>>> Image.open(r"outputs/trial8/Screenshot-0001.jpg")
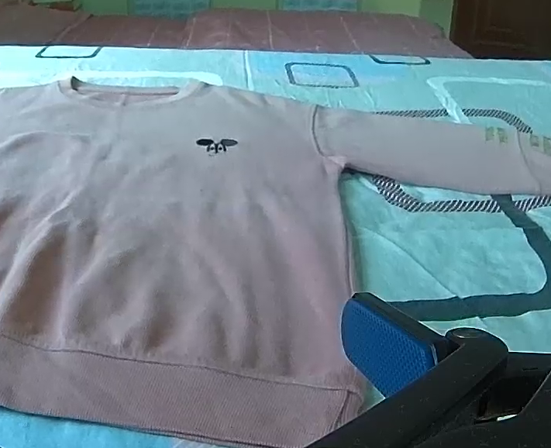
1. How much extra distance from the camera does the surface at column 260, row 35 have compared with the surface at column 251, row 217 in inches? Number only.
54.7
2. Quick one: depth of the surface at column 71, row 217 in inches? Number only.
18.5
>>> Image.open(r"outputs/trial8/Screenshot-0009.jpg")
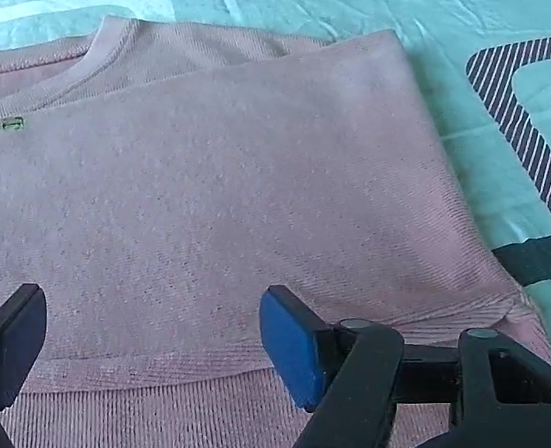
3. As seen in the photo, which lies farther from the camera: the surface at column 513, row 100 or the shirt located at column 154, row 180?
surface at column 513, row 100
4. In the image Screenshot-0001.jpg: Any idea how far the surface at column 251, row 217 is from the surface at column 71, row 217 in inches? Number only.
6.1
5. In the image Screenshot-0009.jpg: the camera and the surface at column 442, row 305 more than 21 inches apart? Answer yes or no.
No.
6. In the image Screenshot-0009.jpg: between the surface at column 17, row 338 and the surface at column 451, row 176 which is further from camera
surface at column 451, row 176
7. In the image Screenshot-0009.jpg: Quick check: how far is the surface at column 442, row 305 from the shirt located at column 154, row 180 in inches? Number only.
5.3
